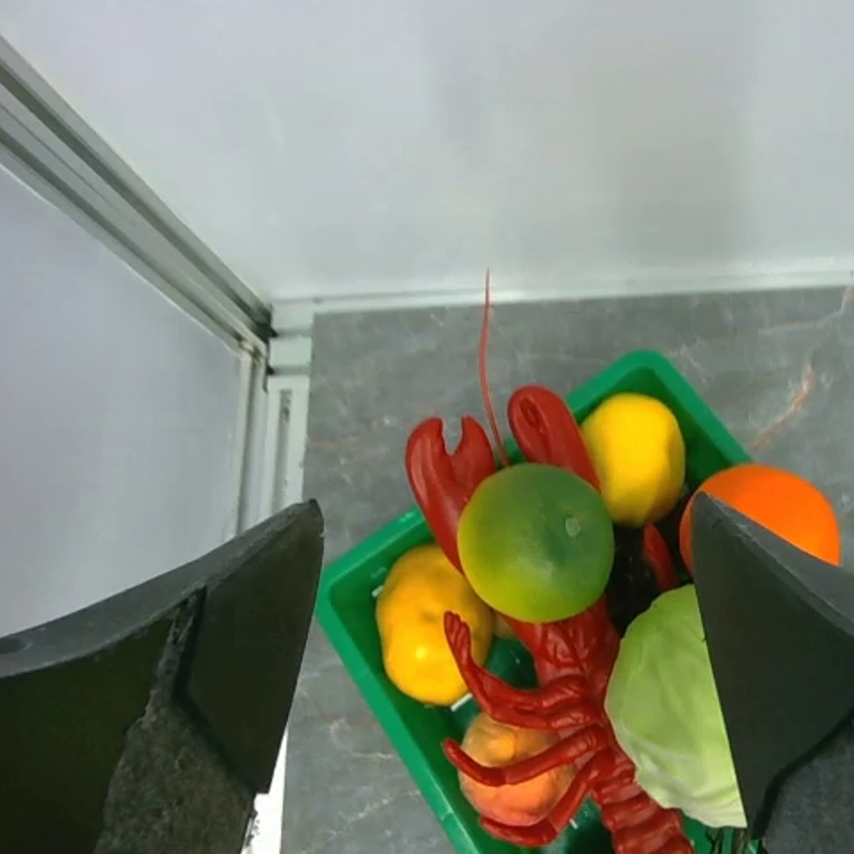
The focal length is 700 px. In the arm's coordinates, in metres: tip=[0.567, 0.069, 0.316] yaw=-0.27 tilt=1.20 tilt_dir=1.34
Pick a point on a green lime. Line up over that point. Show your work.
Green lime: at (534, 525)
Spot straight below the gripper: (549, 590)
Error right in the picture ~ -0.006 m
Error up in the picture ~ 0.028 m
Picture right, in the arm's axes = (cos(yaw), sin(yaw)) = (cos(-0.27), sin(-0.27)) = (0.964, -0.267)
Picture up, in the arm's axes = (-sin(yaw), cos(yaw)) = (0.267, 0.964)
Move = error right * picture right + error up * picture up = -0.006 * (0.964, -0.267) + 0.028 * (0.267, 0.964) = (0.002, 0.029) m
New position = tip + move = (0.567, 0.069) + (0.002, 0.029) = (0.569, 0.098) m
Length of the move = sqrt(0.002**2 + 0.029**2) = 0.029 m
Lined up before the move (within 0.02 m)? 0.029 >= 0.02, so no
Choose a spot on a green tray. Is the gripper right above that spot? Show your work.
Green tray: at (417, 728)
Spot straight below the gripper: (549, 590)
Error right in the picture ~ -0.077 m
Error up in the picture ~ -0.064 m
Picture right, in the arm's axes = (cos(yaw), sin(yaw)) = (cos(-0.27), sin(-0.27)) = (0.964, -0.267)
Picture up, in the arm's axes = (-sin(yaw), cos(yaw)) = (0.267, 0.964)
Move = error right * picture right + error up * picture up = -0.077 * (0.964, -0.267) + (-0.064) * (0.267, 0.964) = (-0.091, -0.041) m
New position = tip + move = (0.567, 0.069) + (-0.091, -0.041) = (0.476, 0.028) m
Length of the move = sqrt((-0.091)**2 + (-0.041)**2) = 0.100 m
Lined up (within 0.02 m)? 0.100 >= 0.02, so no
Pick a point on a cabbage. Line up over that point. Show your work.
Cabbage: at (662, 703)
Spot straight below the gripper: (549, 590)
Error right in the picture ~ 0.045 m
Error up in the picture ~ -0.046 m
Picture right, in the arm's axes = (cos(yaw), sin(yaw)) = (cos(-0.27), sin(-0.27)) = (0.964, -0.267)
Picture up, in the arm's axes = (-sin(yaw), cos(yaw)) = (0.267, 0.964)
Move = error right * picture right + error up * picture up = 0.045 * (0.964, -0.267) + (-0.046) * (0.267, 0.964) = (0.031, -0.056) m
New position = tip + move = (0.567, 0.069) + (0.031, -0.056) = (0.598, 0.013) m
Length of the move = sqrt(0.031**2 + (-0.056)**2) = 0.064 m
Lined up before the move (within 0.02 m)? 0.064 >= 0.02, so no
